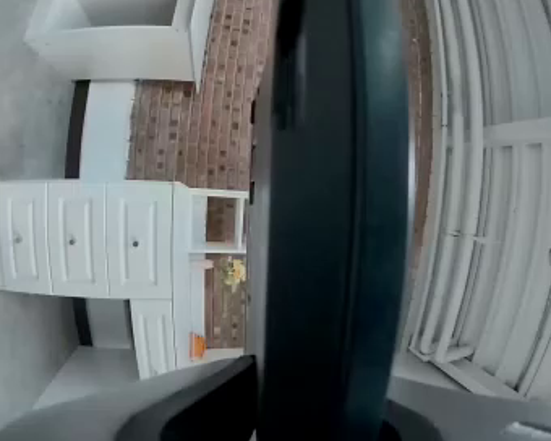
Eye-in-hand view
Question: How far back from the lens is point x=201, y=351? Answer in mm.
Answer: 1300

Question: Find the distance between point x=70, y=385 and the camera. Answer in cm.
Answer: 89.1

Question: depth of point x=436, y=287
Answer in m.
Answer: 1.649

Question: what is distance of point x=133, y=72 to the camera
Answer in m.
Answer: 1.089

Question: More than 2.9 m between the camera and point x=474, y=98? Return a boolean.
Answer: False

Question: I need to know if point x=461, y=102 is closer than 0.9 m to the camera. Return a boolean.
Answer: False

